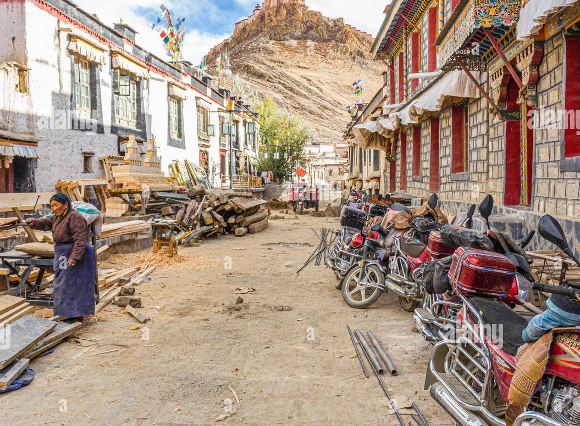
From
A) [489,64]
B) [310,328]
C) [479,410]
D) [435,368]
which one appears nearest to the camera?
[479,410]

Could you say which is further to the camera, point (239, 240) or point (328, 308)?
point (239, 240)

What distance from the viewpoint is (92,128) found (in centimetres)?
1766

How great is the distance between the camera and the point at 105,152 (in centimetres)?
1849

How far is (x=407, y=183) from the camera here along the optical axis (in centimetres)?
1883

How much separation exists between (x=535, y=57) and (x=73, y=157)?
1507cm

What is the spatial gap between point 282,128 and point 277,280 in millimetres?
40061

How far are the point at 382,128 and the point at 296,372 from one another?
15.2 metres

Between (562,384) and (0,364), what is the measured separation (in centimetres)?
464

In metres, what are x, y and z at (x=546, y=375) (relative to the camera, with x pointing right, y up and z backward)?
(1.39, -0.88, -2.38)

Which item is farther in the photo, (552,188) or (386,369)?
(552,188)

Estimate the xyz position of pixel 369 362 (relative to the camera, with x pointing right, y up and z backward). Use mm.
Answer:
(844, -1584, -4703)

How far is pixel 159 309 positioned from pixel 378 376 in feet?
13.1

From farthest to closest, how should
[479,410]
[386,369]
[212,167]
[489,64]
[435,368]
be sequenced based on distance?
[212,167]
[489,64]
[386,369]
[435,368]
[479,410]

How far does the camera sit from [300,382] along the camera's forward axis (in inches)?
167

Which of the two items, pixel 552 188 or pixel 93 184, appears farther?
pixel 93 184

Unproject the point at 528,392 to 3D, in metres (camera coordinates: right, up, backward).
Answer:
(1.30, -0.99, -2.39)

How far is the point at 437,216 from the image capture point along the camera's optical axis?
24.1 feet

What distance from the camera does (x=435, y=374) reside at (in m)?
3.37

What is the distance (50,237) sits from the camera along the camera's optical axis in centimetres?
907

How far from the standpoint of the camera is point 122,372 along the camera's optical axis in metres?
4.61

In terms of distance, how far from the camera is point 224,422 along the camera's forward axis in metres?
3.49

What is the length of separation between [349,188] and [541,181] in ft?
90.7
